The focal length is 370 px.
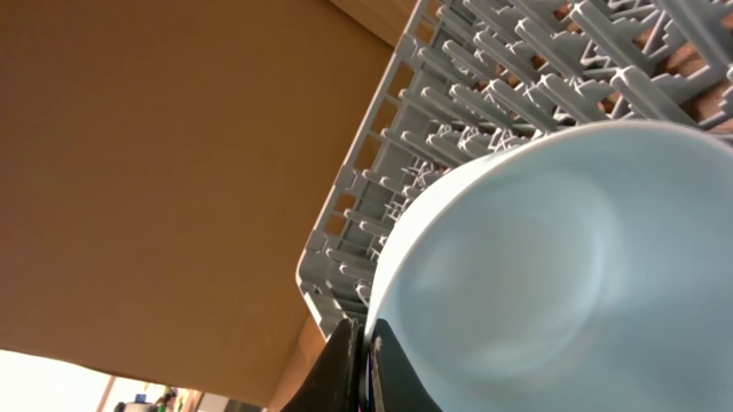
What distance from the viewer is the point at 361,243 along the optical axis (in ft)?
1.689

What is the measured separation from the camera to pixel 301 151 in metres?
0.632

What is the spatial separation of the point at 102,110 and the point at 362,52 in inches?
16.16

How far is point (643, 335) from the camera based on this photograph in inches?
5.48

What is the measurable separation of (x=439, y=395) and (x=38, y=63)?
64.7cm

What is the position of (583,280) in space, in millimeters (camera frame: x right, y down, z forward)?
(86, 30, 148)

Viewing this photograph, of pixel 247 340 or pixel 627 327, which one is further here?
pixel 247 340

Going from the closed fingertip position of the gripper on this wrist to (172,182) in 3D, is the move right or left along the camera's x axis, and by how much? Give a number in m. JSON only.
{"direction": "left", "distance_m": 0.301}

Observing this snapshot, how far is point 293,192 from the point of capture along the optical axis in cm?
63.7

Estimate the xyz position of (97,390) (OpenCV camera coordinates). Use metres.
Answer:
(-1.400, 0.956, 1.908)

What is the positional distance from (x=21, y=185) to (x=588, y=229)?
67.0cm

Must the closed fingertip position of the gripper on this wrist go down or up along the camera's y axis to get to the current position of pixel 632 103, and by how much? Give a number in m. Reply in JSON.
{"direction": "up", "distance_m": 0.093}

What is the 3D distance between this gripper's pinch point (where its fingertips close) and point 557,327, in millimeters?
98

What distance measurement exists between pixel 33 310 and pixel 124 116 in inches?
12.18

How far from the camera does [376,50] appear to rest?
0.651 metres

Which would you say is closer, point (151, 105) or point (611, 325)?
point (611, 325)

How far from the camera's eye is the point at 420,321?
0.136 metres

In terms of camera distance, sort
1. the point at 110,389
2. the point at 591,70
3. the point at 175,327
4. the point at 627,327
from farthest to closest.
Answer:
the point at 110,389
the point at 175,327
the point at 591,70
the point at 627,327

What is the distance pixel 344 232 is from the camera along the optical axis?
0.502 meters

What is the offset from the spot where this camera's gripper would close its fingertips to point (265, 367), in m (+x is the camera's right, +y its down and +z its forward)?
(-0.183, 0.255, 0.568)

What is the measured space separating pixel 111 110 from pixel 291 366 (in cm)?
49.6

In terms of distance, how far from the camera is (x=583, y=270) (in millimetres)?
146

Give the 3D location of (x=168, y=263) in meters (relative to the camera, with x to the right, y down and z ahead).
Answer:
(-0.315, 0.090, 0.585)

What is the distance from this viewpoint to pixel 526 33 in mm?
292

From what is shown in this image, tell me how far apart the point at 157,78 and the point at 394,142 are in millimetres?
375

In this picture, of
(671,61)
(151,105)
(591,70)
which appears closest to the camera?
(671,61)

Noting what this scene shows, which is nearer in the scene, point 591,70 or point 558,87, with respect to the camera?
point 558,87
